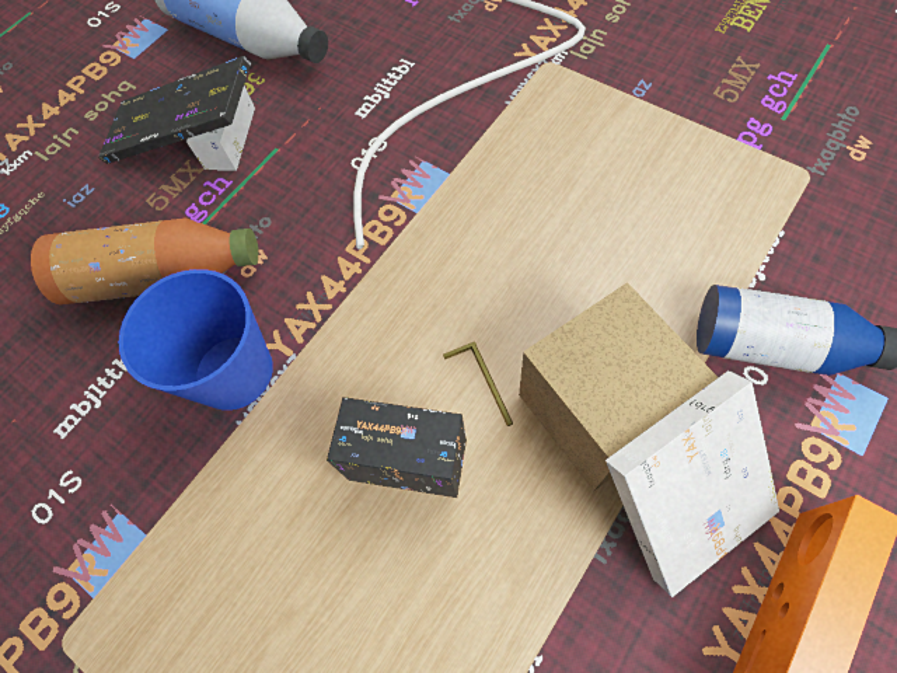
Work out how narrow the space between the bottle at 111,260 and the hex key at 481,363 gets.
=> 0.172 m.
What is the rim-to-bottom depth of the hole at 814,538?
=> 0.004 m.
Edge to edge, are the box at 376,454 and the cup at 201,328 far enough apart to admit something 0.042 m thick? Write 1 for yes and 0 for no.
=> 1
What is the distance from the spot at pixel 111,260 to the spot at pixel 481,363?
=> 0.298 m.
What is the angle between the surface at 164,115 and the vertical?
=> 69°.
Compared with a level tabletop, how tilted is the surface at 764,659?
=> 89°.
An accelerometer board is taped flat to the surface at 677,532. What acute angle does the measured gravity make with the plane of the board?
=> 38°.
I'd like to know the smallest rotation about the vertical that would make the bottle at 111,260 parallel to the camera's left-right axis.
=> 5°.
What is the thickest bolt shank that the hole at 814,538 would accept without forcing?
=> 0.036 m.
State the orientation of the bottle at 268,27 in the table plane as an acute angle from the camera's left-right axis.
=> 33°.
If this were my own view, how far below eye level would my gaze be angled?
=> 65°.
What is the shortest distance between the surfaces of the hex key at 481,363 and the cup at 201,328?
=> 0.134 m.
